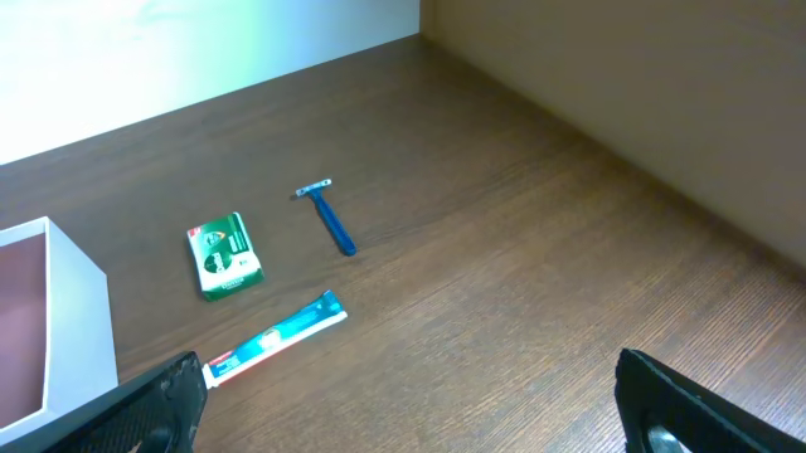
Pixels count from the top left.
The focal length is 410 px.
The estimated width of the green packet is 0.055 m.
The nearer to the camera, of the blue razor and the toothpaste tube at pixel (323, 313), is the toothpaste tube.
